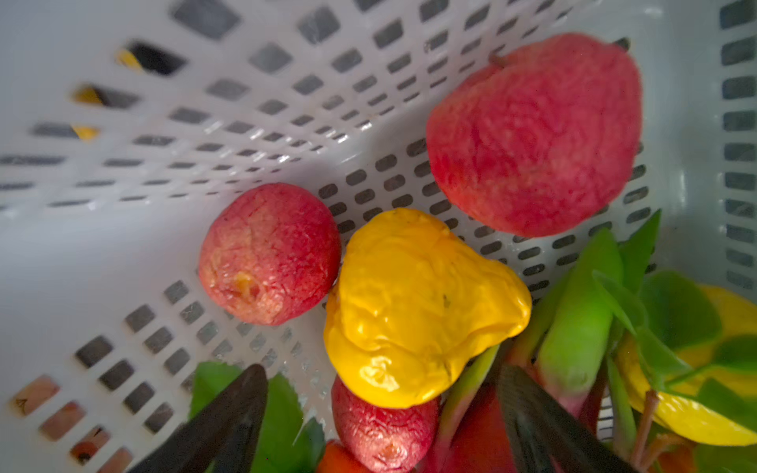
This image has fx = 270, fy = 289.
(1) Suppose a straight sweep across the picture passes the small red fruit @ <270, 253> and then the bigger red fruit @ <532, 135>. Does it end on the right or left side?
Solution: right
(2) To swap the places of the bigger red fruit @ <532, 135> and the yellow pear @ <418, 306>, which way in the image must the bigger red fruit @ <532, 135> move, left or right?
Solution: left
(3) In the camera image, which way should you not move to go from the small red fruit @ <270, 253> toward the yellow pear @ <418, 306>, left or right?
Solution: left
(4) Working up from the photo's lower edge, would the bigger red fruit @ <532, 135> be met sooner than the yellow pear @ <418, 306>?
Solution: no
